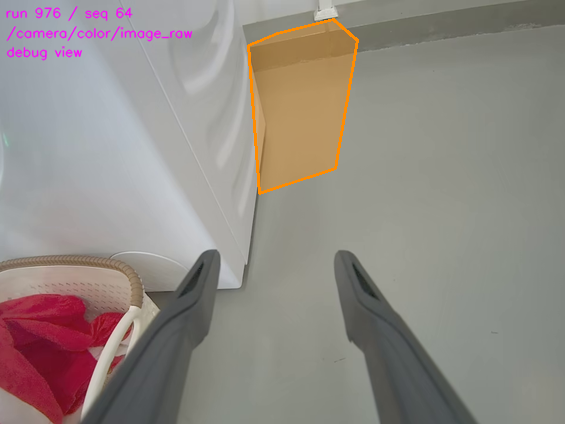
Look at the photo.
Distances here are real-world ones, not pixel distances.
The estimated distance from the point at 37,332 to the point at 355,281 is 42.8 cm.
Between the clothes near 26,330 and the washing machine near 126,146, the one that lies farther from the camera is the clothes.
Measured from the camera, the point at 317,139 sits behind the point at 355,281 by 57.9 cm.
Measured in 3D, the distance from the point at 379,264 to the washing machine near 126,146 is 36.4 cm.
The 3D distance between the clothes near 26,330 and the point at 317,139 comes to 60.8 cm.
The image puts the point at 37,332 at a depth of 32.9 cm.
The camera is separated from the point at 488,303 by 37.4 cm.
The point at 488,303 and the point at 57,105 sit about 50.0 cm from each other.
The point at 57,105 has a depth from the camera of 20.0 cm.
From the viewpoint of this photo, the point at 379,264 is 43.6 cm away.
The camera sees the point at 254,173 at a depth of 56.5 cm.
